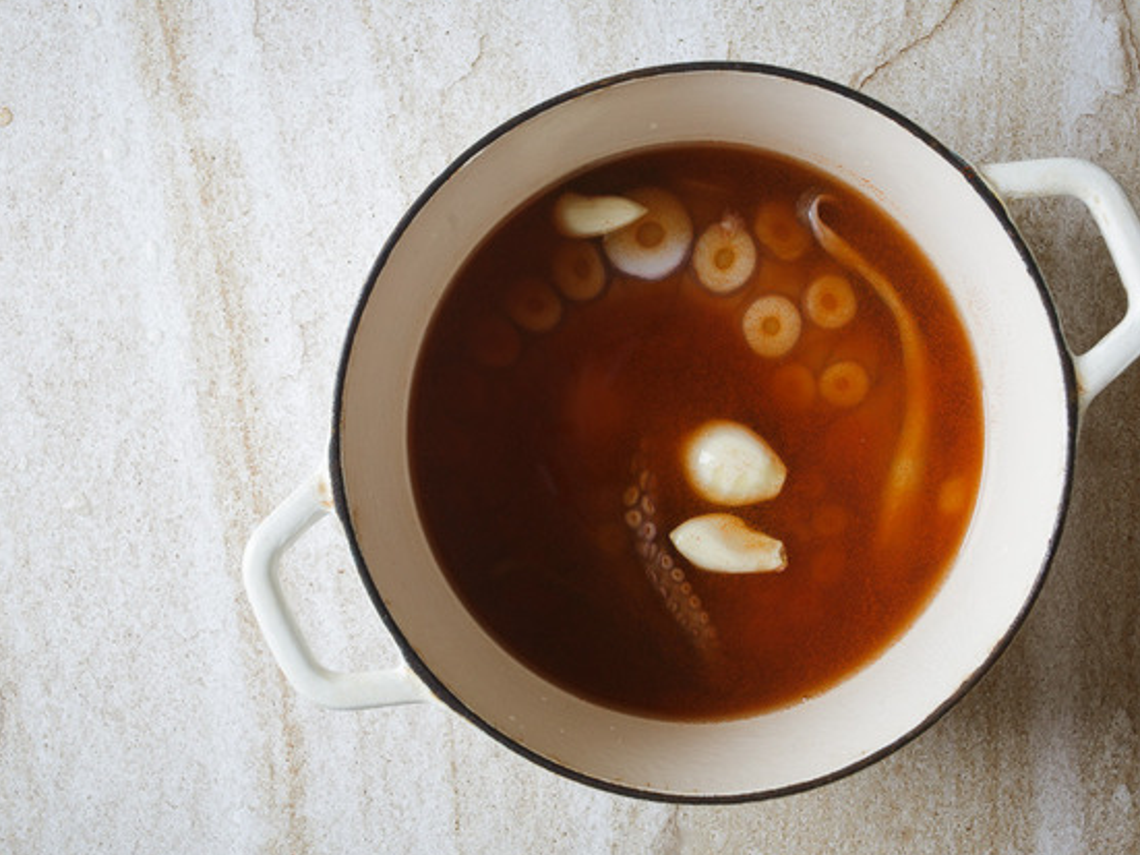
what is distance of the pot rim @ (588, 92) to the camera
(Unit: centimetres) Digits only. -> 53.4
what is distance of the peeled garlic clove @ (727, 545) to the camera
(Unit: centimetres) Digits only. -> 58.9
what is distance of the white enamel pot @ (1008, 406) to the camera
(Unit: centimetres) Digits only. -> 57.8
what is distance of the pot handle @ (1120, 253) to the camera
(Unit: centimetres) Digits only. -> 53.4
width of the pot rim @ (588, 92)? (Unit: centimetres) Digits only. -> 22.7
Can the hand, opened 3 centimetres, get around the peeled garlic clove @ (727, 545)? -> yep
